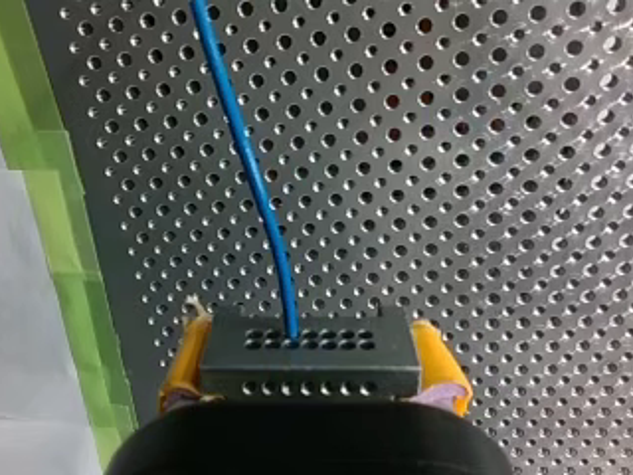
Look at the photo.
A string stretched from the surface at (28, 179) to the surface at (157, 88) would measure 120 millimeters.
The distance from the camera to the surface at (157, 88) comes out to 372 millimeters.
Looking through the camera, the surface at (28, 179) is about 411 millimeters away.
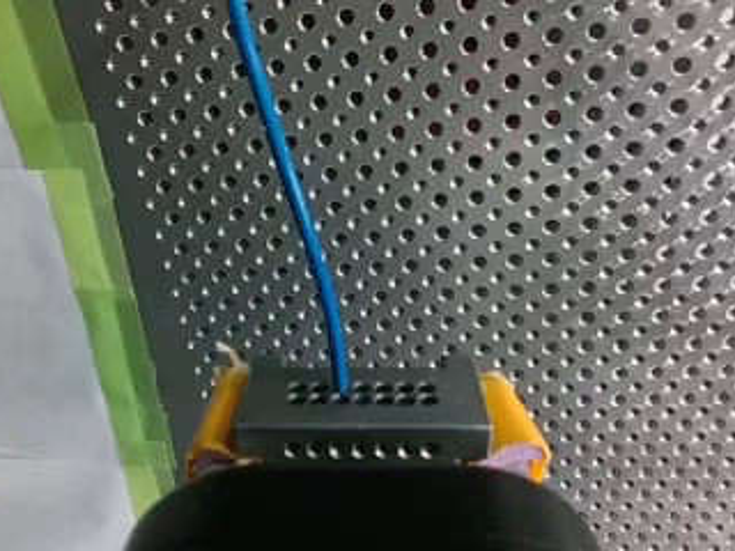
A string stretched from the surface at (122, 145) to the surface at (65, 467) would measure 279 millimeters.
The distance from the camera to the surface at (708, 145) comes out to 360 millimeters.
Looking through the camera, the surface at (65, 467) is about 533 millimeters away.
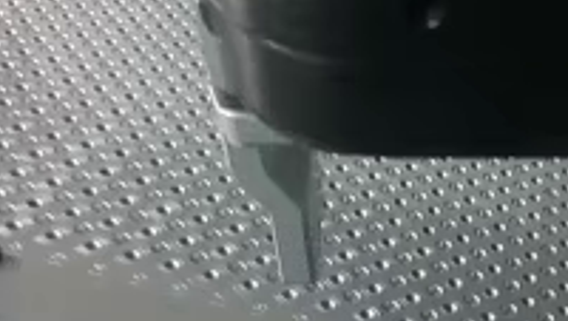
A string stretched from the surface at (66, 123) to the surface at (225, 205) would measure 115 millimeters.
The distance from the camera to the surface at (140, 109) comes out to 553 millimeters.
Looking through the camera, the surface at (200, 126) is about 545 millimeters away.
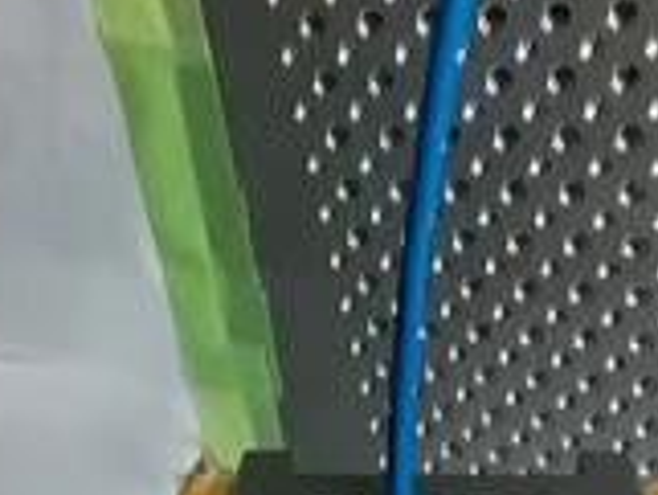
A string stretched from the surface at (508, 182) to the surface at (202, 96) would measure 111 millimeters.
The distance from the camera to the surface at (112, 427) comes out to 562 millimeters.
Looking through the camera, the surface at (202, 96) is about 436 millimeters away.
